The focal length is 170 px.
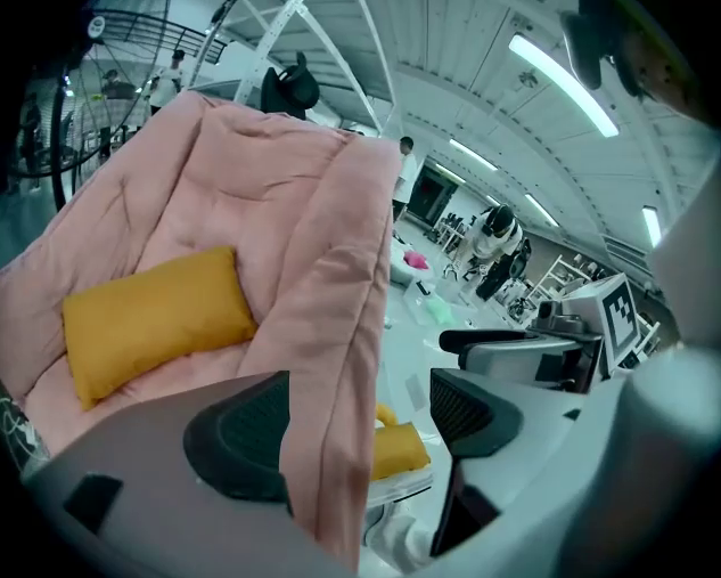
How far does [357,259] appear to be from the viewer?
21.9 centimetres

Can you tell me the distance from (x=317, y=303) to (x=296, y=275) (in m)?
0.11

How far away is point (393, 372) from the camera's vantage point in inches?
35.08

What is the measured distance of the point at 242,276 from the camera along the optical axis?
0.29 metres

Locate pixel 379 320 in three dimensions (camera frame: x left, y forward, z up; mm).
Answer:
(-23, 197, -37)

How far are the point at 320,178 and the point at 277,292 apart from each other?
248 millimetres

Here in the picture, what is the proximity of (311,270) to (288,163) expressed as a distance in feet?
0.83

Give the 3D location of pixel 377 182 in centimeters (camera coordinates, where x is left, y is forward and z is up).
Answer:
(-2.8, 26.1, 17.8)

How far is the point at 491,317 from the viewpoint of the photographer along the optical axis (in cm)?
240.2

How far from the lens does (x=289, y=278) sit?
0.29 meters

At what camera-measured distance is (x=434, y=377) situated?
7.7 centimetres

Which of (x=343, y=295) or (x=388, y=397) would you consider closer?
(x=343, y=295)

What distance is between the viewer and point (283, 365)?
15.6cm

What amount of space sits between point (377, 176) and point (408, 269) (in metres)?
1.46

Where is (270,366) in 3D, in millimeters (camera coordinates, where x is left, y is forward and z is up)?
(93, 158, -80)

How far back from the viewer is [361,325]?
0.19 meters

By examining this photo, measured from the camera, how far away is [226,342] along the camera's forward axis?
0.724 ft

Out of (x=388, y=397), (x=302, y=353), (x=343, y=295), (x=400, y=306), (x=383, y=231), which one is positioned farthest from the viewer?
(x=400, y=306)

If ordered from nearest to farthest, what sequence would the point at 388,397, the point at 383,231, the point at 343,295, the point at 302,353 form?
the point at 302,353 → the point at 343,295 → the point at 383,231 → the point at 388,397

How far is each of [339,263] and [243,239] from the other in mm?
237

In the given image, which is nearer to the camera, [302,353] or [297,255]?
[302,353]

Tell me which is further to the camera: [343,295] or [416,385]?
[416,385]

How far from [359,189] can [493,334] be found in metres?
0.28
